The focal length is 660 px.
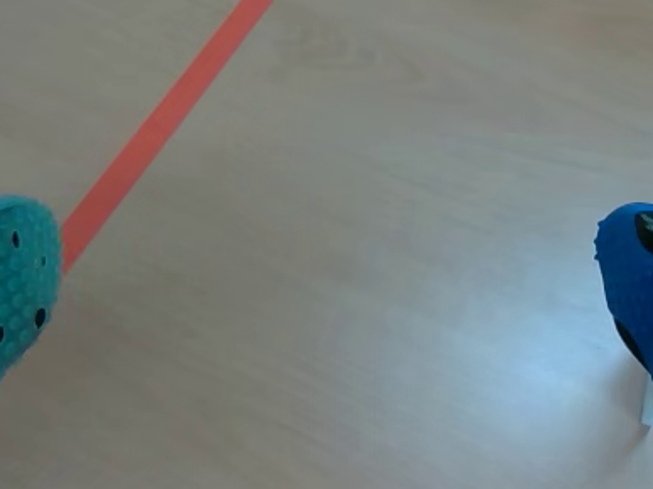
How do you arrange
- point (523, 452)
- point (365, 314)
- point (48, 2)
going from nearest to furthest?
point (523, 452), point (365, 314), point (48, 2)

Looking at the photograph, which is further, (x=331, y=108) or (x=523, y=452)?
(x=331, y=108)

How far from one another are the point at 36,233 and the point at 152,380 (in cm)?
24.3

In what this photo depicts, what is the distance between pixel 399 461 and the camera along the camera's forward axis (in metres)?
0.320

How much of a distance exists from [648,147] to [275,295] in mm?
248

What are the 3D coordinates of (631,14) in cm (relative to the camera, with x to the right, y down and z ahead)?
(22.0, -16.6, 44.7)

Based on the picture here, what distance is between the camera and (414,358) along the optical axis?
13.48 inches

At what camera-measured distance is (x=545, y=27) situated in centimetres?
44.3

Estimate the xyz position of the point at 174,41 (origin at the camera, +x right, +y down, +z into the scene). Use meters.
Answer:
(-0.101, -0.136, 0.445)

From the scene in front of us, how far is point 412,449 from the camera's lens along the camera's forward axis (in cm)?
32.2

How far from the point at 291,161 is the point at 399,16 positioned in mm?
141

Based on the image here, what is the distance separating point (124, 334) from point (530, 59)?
1.001ft

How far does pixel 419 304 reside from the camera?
355 mm

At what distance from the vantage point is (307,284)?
1.189ft

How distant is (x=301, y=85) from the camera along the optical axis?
42.5 cm

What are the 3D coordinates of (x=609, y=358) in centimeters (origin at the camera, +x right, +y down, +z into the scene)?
(14.9, 6.0, 33.7)

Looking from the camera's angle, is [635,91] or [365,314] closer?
[365,314]

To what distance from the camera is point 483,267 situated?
36.3 centimetres

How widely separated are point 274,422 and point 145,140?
18.8 centimetres

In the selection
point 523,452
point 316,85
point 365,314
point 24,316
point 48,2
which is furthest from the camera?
point 48,2

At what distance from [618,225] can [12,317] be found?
0.320 ft

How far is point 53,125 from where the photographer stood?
1.365 feet

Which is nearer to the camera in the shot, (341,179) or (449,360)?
(449,360)
